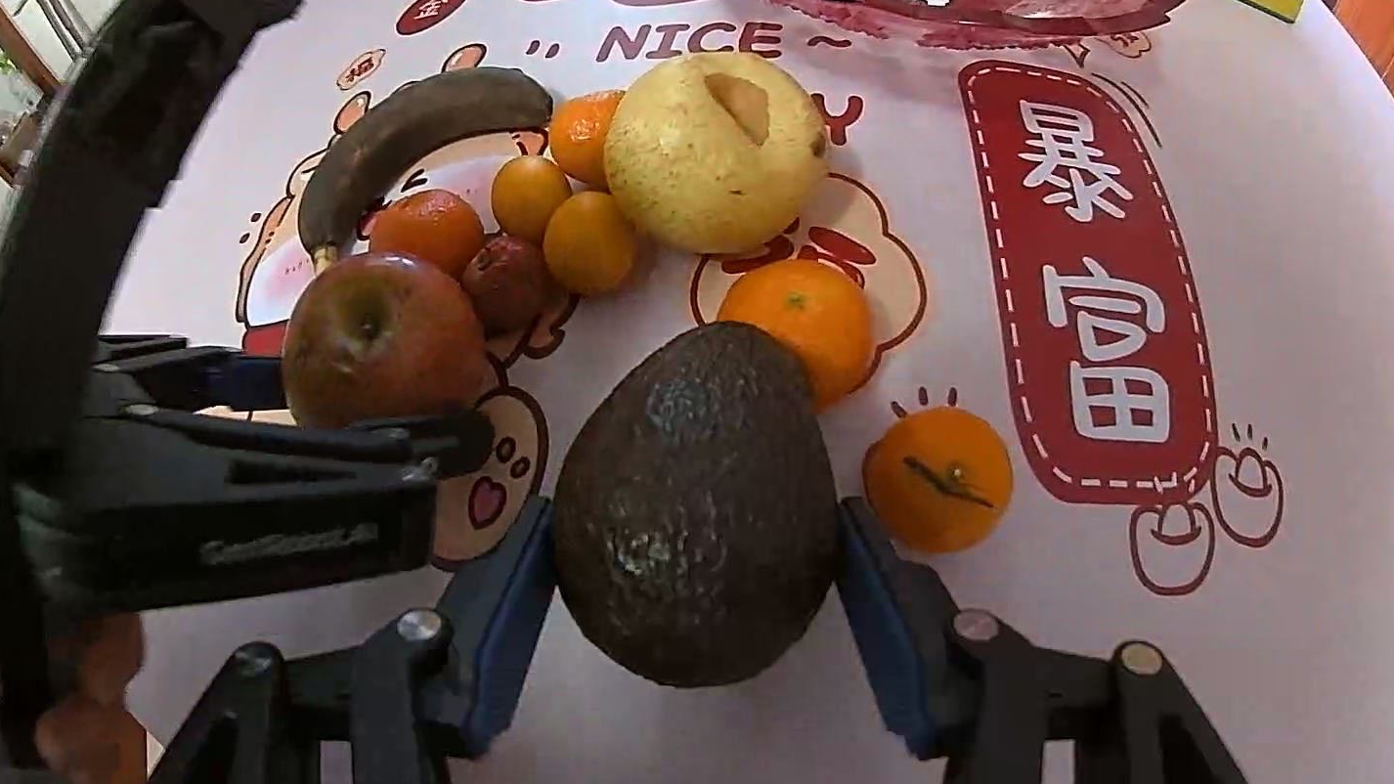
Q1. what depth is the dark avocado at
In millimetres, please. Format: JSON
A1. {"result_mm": 93}

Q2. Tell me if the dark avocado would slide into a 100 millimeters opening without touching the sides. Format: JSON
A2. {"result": true}

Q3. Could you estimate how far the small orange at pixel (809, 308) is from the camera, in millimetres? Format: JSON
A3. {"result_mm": 158}

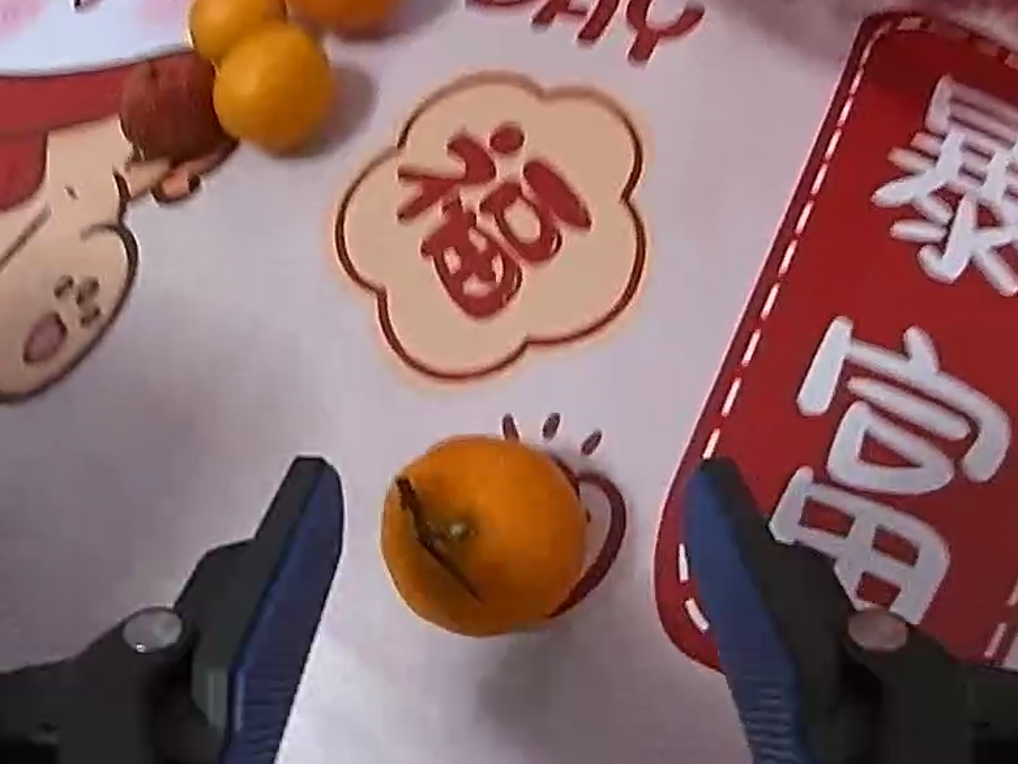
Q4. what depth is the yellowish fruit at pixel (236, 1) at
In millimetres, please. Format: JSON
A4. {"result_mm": 218}

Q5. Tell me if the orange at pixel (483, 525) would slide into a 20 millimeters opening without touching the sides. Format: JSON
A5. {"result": false}

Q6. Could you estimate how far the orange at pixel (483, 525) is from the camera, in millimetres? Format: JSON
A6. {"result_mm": 136}

